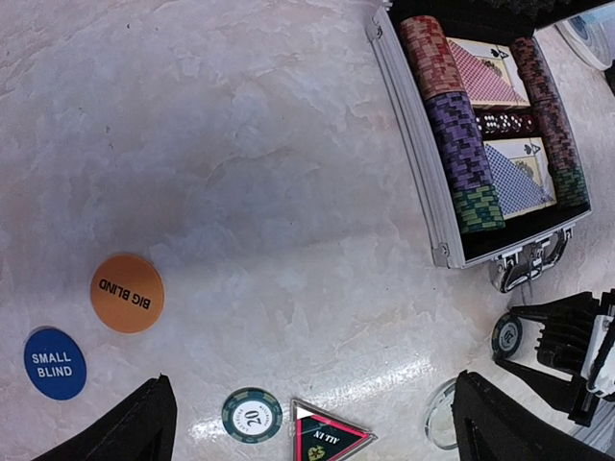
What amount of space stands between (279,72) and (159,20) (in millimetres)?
103

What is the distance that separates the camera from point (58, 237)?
176 millimetres

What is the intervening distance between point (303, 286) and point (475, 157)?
0.475 ft

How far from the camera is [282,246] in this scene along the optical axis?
0.703ft

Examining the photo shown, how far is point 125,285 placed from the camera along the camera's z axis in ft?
0.605

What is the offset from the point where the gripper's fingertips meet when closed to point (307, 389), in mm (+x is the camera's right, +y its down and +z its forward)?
(-2, 54, 115)

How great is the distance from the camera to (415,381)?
0.230 metres

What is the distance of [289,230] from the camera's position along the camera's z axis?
0.217m

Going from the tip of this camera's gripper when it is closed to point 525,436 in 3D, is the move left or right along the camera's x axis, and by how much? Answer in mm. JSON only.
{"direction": "right", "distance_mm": 46}

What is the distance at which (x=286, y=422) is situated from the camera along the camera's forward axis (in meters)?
0.203

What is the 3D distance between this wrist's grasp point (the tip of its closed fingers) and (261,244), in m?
0.128

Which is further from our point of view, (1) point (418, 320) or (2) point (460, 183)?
(1) point (418, 320)

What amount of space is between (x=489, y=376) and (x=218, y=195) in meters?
0.265

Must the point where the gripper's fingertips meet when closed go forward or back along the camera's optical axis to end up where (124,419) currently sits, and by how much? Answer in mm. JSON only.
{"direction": "back", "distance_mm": 28}

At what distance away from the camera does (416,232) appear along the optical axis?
0.789ft

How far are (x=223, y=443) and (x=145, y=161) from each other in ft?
0.627

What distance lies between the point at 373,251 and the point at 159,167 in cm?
15.2

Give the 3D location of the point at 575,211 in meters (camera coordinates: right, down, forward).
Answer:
(0.258, -0.019, 0.258)

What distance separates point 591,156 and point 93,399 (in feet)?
1.875

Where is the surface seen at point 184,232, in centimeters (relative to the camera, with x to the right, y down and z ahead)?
(-7.6, 0.1, 19.9)

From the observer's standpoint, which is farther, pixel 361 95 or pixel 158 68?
pixel 361 95

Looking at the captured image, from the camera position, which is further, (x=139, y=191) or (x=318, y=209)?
(x=318, y=209)

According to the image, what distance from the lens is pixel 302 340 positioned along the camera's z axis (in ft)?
0.695

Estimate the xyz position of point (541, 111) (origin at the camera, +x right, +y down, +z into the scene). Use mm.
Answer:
(223, -114, 258)

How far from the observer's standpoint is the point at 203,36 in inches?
8.35
